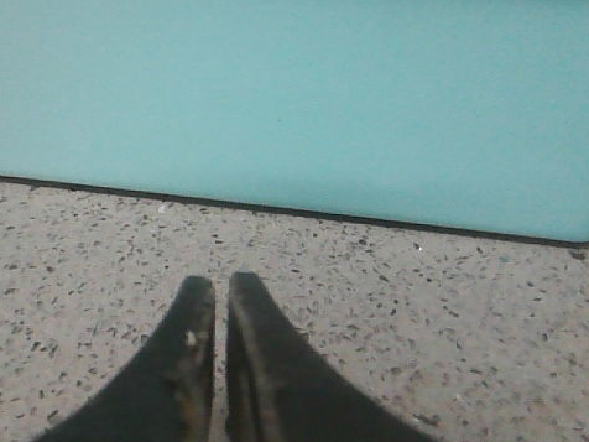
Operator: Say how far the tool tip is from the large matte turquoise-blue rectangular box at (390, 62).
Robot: 9.8 centimetres
